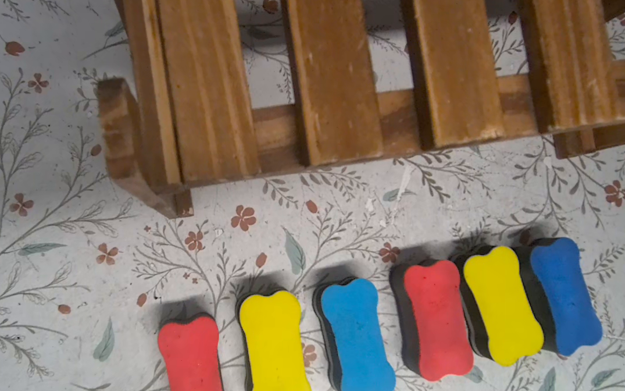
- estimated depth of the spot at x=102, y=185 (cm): 23.2
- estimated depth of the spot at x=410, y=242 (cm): 29.0
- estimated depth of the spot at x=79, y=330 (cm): 21.8
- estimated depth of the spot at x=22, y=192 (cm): 21.6
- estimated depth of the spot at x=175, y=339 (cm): 21.8
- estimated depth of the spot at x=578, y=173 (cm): 33.4
